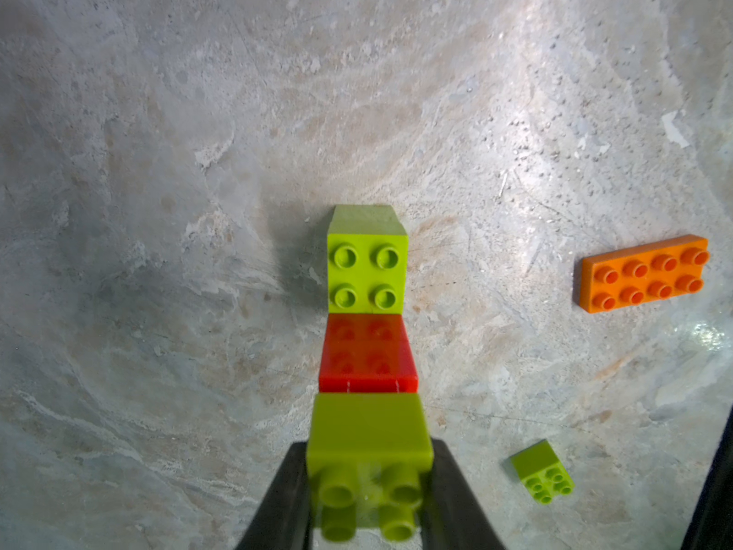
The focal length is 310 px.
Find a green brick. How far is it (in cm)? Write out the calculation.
Location: (367, 428)
Opposite edges: (307, 467), (431, 467)
Size in the image = 431 - 307 = 124 px
True size: about 3.1 cm
Depth = focal length * true size / size in the image = 310 * 3.1 / 124 = 7.8 cm
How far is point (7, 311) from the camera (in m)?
0.19
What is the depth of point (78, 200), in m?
0.17
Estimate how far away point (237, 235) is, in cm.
17.5
